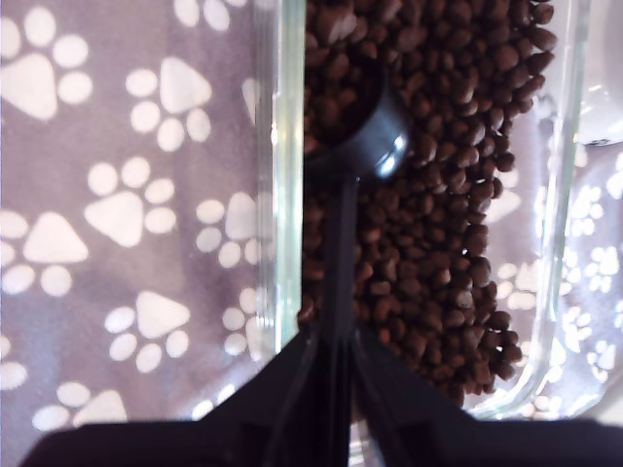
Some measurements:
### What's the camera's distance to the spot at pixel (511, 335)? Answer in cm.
18.3 centimetres

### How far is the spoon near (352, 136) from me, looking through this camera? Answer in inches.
5.8 inches

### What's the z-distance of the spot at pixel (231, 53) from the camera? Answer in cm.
17.4 centimetres

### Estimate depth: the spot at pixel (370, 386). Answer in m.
0.093 metres

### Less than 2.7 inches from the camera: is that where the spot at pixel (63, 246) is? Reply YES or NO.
NO

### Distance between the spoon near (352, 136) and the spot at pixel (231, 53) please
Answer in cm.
6.6 centimetres

